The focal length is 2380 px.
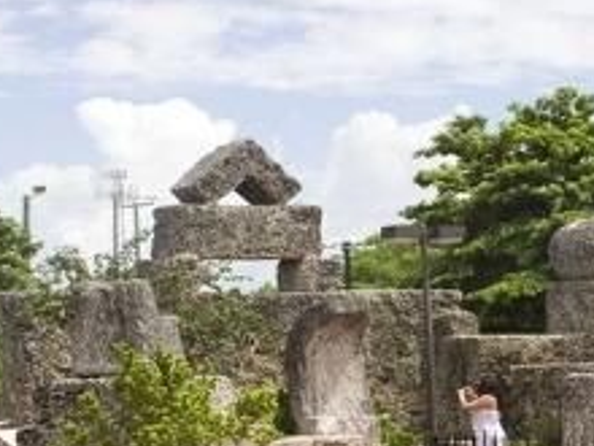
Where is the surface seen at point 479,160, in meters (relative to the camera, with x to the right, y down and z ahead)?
(3.51, -1.20, 45.82)

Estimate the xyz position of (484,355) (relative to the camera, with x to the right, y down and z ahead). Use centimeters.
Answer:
(258, 182, 3271)

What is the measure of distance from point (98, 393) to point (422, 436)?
28.8 feet

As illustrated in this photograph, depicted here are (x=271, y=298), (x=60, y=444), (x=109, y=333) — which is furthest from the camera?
(x=271, y=298)

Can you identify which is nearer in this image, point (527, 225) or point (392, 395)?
point (392, 395)

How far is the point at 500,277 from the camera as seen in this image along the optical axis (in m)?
44.7

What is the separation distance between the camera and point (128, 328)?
87.8 ft

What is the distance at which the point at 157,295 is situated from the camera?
31.2 meters

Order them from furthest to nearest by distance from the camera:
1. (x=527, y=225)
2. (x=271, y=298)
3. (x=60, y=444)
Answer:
1. (x=527, y=225)
2. (x=271, y=298)
3. (x=60, y=444)

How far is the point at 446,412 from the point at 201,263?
402cm

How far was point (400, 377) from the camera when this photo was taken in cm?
3312

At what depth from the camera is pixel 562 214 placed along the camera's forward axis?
1724 inches

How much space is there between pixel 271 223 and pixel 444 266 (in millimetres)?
13735

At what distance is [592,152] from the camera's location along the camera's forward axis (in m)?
45.4

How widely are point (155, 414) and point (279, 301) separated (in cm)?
1150

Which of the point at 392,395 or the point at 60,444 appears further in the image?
the point at 392,395

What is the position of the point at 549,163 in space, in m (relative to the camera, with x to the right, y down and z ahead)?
(4.76, -1.12, 44.88)

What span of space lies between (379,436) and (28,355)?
5262 millimetres

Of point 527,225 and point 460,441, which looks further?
point 527,225

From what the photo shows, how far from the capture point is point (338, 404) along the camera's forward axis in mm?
29004

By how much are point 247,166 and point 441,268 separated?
13.8 meters

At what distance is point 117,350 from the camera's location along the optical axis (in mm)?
23718

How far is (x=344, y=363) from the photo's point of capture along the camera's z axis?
29106 millimetres
